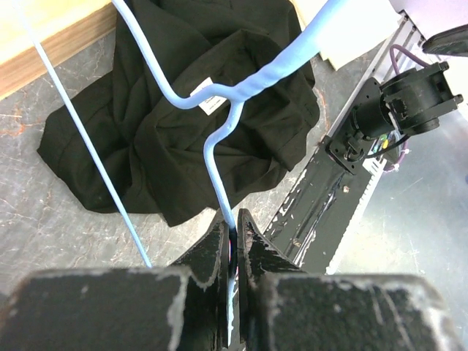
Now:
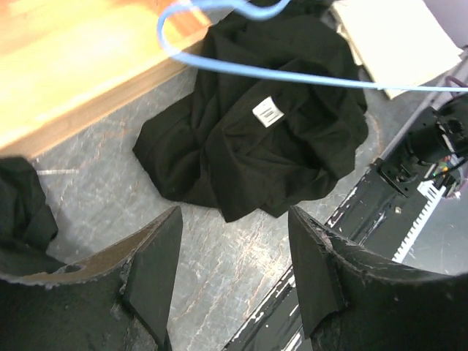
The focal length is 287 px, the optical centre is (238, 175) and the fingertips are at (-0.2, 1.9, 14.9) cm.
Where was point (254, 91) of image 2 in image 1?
[191, 71]
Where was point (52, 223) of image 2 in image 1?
out of view
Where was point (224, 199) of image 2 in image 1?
[164, 202]
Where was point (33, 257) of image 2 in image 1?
out of view
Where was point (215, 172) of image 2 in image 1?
[150, 173]
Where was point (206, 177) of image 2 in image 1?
[140, 181]
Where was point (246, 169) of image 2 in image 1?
[186, 167]
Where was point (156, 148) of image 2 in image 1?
[69, 150]
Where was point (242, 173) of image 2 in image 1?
[182, 172]
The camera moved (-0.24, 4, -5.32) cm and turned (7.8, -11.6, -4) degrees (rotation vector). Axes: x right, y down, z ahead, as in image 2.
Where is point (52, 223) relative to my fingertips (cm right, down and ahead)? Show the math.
In image 1: out of view, so can't triangulate
Estimated depth: about 30.8 cm
Right of the camera: about -20.3 cm
Down from the camera: about 5.3 cm
From the fingertips = (right, down, depth) - fingertips = (-20.3, 5.3, 30.8) - (-0.2, 1.9, 14.9) = (-20.1, 3.4, 15.9) cm
Between the fingers? no
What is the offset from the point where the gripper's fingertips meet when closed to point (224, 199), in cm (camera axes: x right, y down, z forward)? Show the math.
In image 1: (164, 202)
Lens distortion: small
Without the rotation = (164, 202) rotated by (-7.8, 11.6, 4) degrees = (220, 238)
Parallax in y = 238 - 199 = 39 px
Pixels from centre = 238 - 175 = 63 px
Depth = (focal length * move down - pixels from centre * move ahead) / parallax = (287 * 4 - 63 * (-5.32)) / 39 = (1148 - (-335.16)) / 39 = 1483.16 / 39 = 38.0 cm
Right of the camera = (x - centre x) * depth / focal length = (224 - 238) * 38.0 / 287 = -1.9 cm
Down from the camera = (y - centre y) * depth / focal length = (199 - 175) * 38.0 / 287 = 3.2 cm
From the fingertips = (right, down, depth) - fingertips = (-1.9, 3.2, 38.0) - (-0.2, 1.9, 14.9) = (-1.7, 1.3, 23.1) cm
Between the fingers? no
